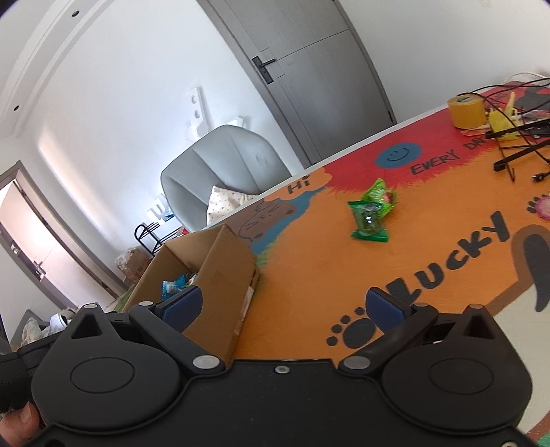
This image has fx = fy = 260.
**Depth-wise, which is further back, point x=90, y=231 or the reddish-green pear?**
I don't see the reddish-green pear anywhere in the frame.

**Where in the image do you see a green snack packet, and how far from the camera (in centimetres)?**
x=371, y=213, 30.9 centimetres

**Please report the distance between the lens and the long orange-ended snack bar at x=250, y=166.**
No long orange-ended snack bar in view, so I can't say.

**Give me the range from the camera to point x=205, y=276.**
About 28.6 centimetres.

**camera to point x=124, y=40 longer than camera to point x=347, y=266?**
Yes.

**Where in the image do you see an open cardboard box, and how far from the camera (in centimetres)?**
x=223, y=265, 31.8 centimetres

